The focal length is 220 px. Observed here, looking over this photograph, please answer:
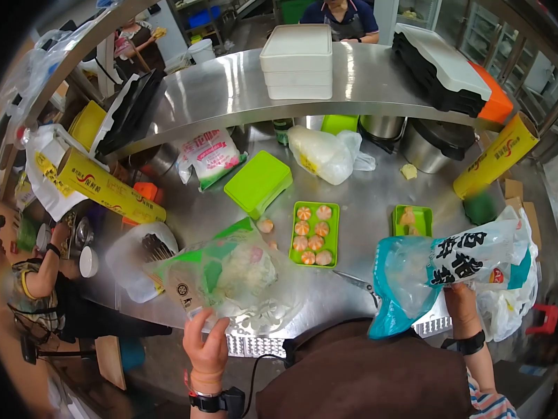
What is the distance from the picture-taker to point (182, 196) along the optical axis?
68.8cm

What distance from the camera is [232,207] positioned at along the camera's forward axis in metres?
0.643

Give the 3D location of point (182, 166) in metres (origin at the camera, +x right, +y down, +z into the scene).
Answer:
(-0.331, -0.149, 0.675)

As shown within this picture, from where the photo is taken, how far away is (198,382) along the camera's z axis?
0.263 m

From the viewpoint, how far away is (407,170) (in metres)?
0.570

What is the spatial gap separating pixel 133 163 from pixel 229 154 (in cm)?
50.6

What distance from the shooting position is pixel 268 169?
1.905 ft

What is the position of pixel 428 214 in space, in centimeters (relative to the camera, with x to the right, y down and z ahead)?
(41.7, 1.0, 49.5)

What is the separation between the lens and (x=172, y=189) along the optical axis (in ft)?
2.301

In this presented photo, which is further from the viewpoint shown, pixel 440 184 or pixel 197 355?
pixel 440 184

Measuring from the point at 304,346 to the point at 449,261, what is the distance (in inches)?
13.41

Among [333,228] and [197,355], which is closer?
[197,355]

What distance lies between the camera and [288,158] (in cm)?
71.8

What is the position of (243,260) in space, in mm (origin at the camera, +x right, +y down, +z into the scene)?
(-96, 134, 559)

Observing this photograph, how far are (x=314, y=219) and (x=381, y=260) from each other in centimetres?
24.2

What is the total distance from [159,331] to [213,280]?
1.242m

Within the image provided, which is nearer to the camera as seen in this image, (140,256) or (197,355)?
(197,355)

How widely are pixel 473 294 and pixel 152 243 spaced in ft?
2.582

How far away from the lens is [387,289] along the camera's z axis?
304 millimetres

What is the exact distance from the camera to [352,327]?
0.380 m

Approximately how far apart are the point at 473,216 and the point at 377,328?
0.534 meters
